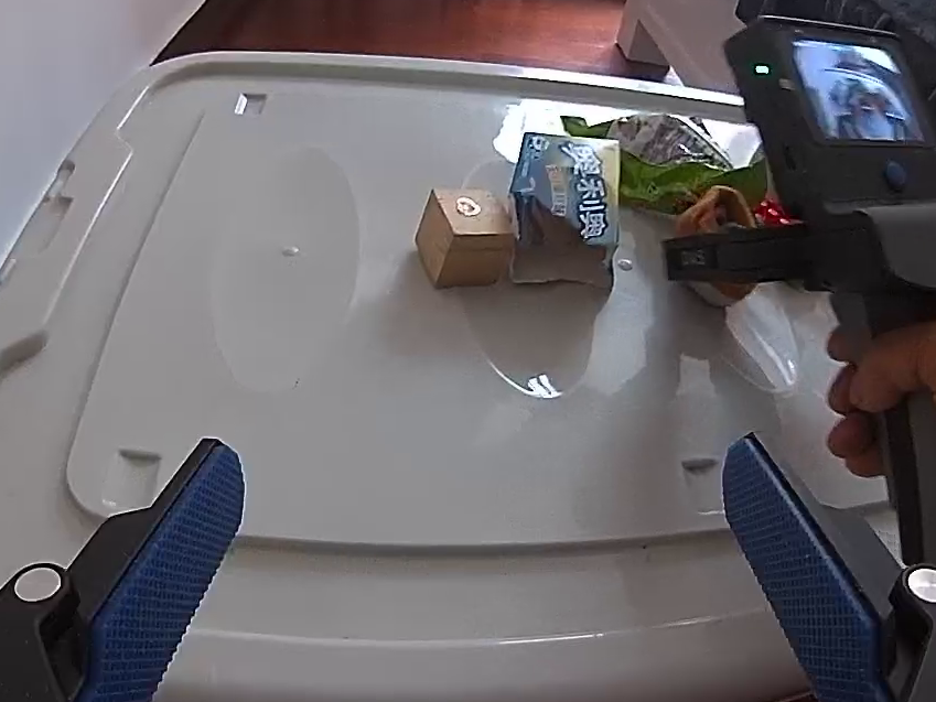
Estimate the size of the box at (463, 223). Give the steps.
Actual span ≈ 4.8 cm
Edges: (462, 188), (467, 285)
Apparent span = √((467 - 462)² + (285 - 188)²) = 97 px
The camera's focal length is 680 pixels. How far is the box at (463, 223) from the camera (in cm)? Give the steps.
Depth = focal length × actual span / apparent span = 680 × 4.8 / 97 = 33.6 cm
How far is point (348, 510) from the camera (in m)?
0.23
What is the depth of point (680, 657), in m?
0.20
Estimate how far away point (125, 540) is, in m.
0.08
